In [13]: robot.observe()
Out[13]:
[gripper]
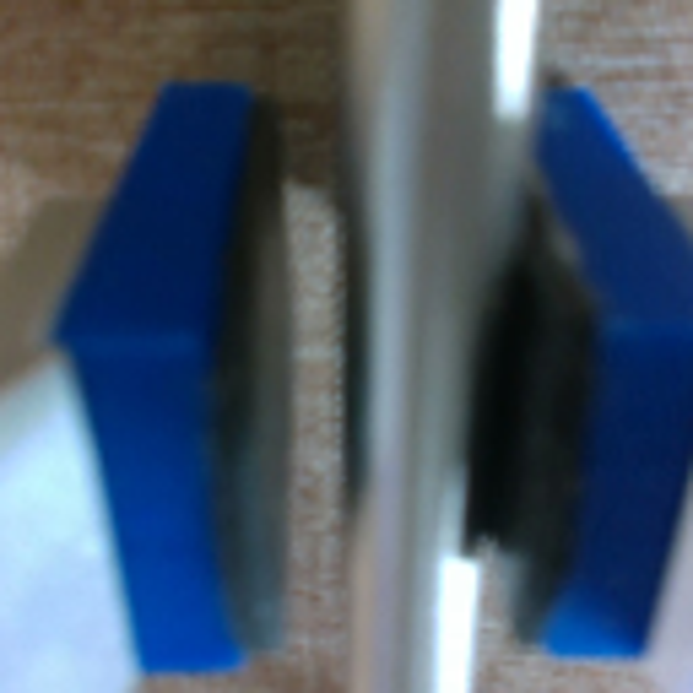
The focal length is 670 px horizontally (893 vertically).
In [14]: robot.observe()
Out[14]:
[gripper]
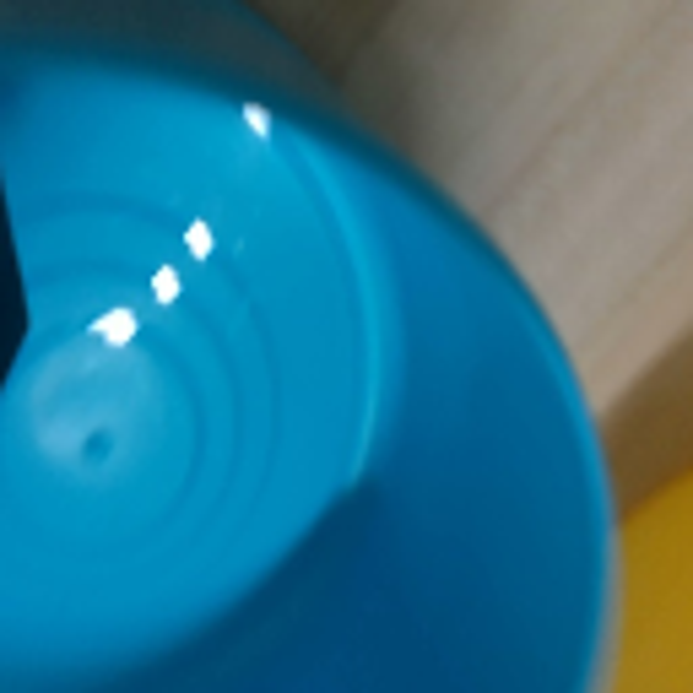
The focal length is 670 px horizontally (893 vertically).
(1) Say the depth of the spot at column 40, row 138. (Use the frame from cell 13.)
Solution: 9.7 cm
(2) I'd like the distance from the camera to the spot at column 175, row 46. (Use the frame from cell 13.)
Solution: 9.3 cm
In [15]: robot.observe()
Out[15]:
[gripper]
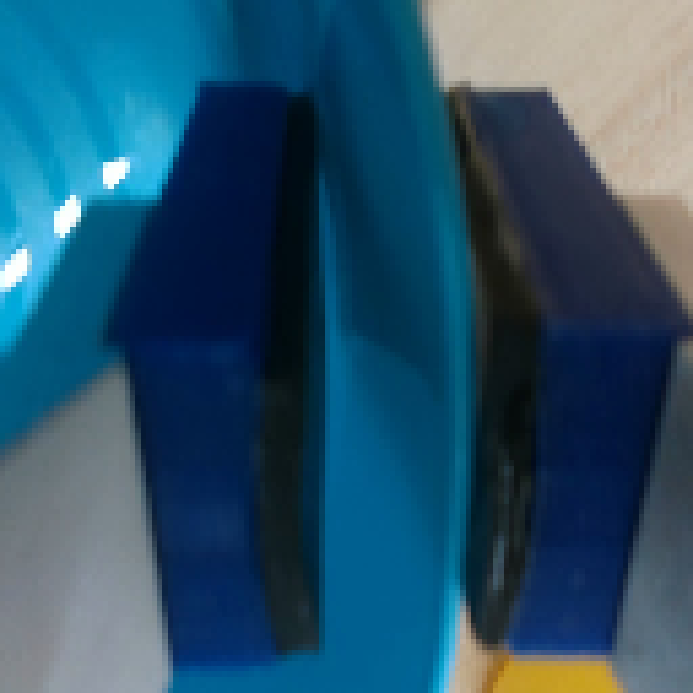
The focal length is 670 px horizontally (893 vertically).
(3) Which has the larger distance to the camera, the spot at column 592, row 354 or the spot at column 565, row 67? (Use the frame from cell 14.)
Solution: the spot at column 592, row 354
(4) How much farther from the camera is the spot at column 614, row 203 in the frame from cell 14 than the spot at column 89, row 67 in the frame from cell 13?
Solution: 3.0 cm
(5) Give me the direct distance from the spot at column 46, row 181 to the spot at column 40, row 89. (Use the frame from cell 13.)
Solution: 1.0 cm
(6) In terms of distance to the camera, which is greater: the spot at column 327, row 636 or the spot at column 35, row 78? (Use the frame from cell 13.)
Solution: the spot at column 327, row 636
